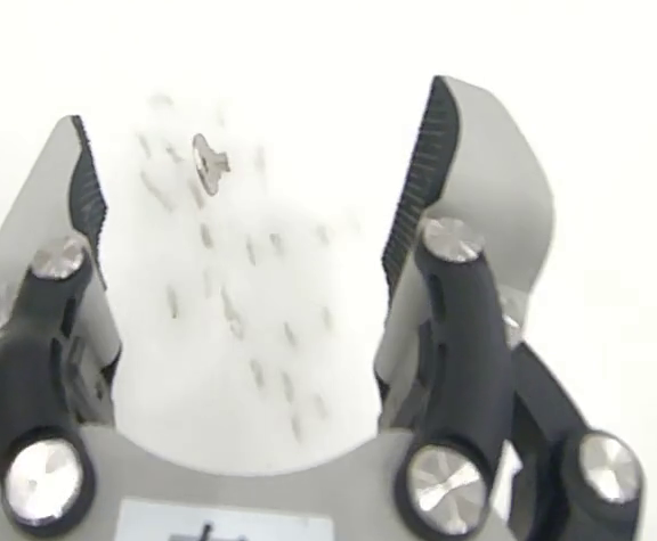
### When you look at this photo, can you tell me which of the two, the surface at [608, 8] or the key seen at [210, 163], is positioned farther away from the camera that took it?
The surface at [608, 8].

